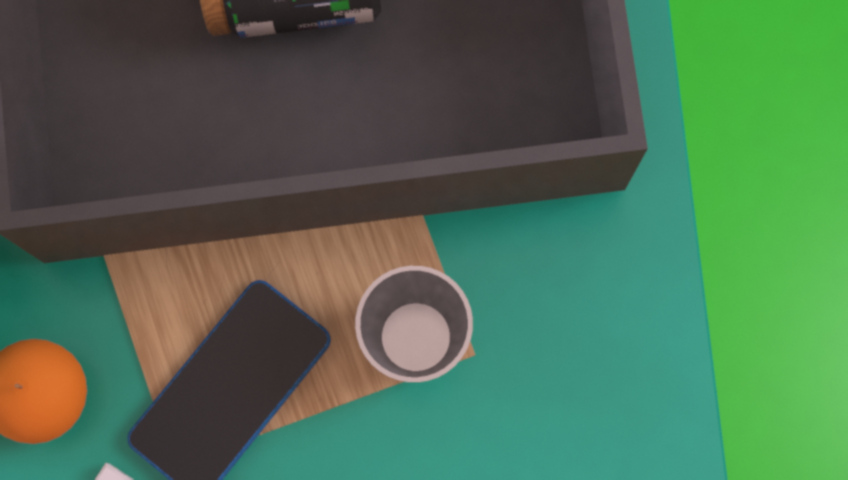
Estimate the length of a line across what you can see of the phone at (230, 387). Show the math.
Real size ~ 14.1 cm
Edges: (161, 473), (296, 306)
Size in the image = sqrt((296 - 161)**2 + (473 - 306)**2) = 215 px
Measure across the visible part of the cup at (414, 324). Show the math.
Real size ~ 7.3 cm
Edges: (356, 324), (472, 324)
Size in the image = 472 - 356 = 116 px
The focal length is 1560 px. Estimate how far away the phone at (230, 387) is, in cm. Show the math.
Distance = focal length * real size / size in the image = 1560 * 14.1 / 215 = 102.3 cm
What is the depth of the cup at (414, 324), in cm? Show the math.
Distance = focal length * real size / size in the image = 1560 * 7.3 / 116 = 98.2 cm
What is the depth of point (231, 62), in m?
1.09
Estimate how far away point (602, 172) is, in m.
1.00
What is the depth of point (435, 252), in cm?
106.3
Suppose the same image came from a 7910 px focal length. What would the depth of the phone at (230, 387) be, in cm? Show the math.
Distance = focal length * real size / size in the image = 7910 * 14.1 / 215 = 518.7 cm
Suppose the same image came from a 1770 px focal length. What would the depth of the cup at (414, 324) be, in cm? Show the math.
Distance = focal length * real size / size in the image = 1770 * 7.3 / 116 = 111.4 cm
